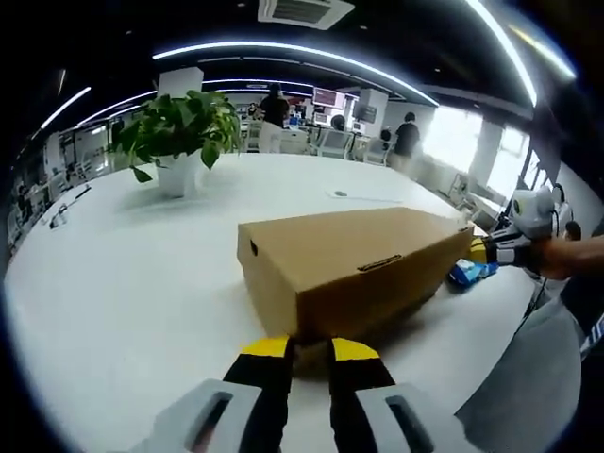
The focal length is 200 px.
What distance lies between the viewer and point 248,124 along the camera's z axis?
2.42 m

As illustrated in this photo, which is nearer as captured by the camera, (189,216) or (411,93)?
(189,216)

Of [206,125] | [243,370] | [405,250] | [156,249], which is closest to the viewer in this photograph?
[243,370]

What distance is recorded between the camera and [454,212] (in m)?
0.75

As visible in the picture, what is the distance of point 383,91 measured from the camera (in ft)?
13.59

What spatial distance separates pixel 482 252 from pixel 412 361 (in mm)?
189

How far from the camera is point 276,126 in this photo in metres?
2.33

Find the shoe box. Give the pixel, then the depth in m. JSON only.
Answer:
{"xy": [354, 267], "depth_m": 0.111}

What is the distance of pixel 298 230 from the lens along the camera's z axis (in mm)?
169

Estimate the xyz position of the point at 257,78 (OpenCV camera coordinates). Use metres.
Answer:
(-1.613, -4.969, 4.188)

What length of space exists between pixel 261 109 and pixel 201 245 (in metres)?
2.68

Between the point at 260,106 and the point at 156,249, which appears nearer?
the point at 156,249

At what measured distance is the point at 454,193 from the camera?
138.51 inches

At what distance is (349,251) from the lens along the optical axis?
13.2 cm

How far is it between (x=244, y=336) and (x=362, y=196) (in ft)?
1.83

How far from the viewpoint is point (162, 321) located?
0.612ft

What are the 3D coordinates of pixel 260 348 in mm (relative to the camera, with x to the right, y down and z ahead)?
(-26, 52, 89)

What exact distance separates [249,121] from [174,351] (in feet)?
10.06
